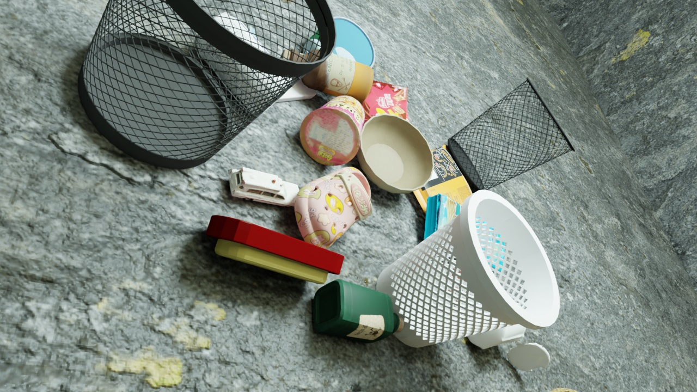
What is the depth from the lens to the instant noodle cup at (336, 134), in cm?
81.8
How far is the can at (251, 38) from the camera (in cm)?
73.3
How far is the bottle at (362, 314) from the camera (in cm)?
66.3
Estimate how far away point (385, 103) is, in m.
0.972
